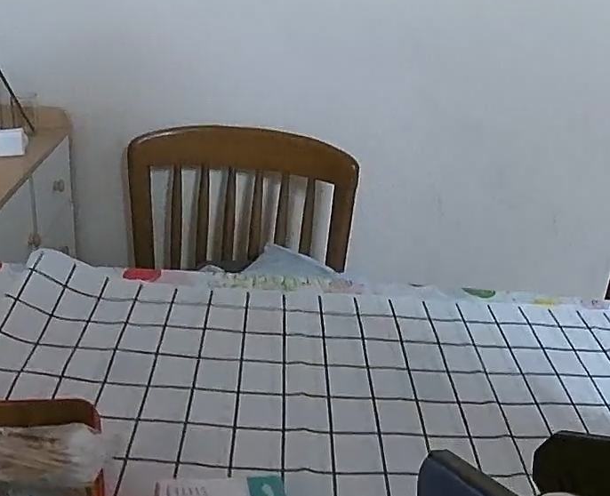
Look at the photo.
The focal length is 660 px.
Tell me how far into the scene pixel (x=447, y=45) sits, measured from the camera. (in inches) Somewhere near 52.1 inches.
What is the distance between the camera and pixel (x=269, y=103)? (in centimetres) Looks like 133.7 centimetres.
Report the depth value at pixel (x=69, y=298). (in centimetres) 65.9 centimetres from the camera.
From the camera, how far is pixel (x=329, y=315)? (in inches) It's 27.1 inches away.
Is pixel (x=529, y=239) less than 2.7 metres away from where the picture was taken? yes
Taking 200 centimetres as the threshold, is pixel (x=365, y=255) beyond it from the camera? no
